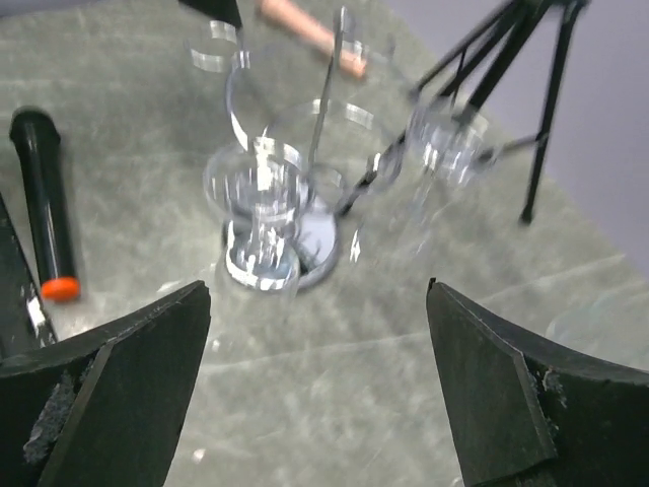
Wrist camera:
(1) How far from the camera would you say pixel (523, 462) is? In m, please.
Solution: 0.07 m
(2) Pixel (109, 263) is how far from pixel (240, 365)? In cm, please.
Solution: 19 cm
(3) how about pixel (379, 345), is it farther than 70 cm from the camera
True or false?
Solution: false
